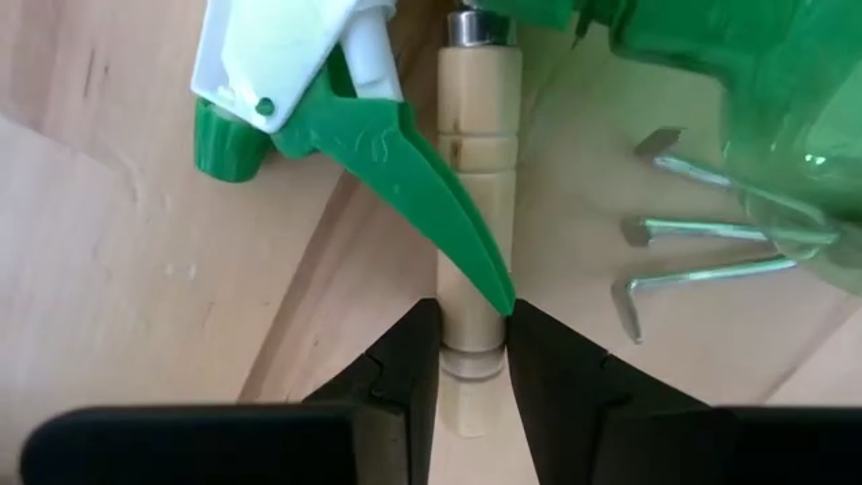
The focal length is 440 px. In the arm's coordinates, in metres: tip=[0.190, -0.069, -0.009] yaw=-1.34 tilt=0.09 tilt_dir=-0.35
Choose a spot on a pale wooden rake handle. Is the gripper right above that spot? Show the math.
Pale wooden rake handle: at (494, 206)
Where the gripper would land: (474, 322)
Gap right in the picture ≈ 0.002 m
Gap up in the picture ≈ 0.031 m
Picture right, in the arm's axes = (cos(yaw), sin(yaw)) = (cos(-1.34), sin(-1.34)) = (0.229, -0.973)
Picture up, in the arm's axes = (-sin(yaw), cos(yaw)) = (0.973, 0.229)
Move = gap right * picture right + gap up * picture up = 0.002 * (0.229, -0.973) + 0.031 * (0.973, 0.229) = (0.031, 0.005) m
New position = tip + move = (0.190, -0.069) + (0.031, 0.005) = (0.221, -0.064) m
Distance to move = sqrt(0.031^2 + 0.005^2) = 0.031 m
Lined up (within 0.02 m)? 0.031 >= 0.02, so no
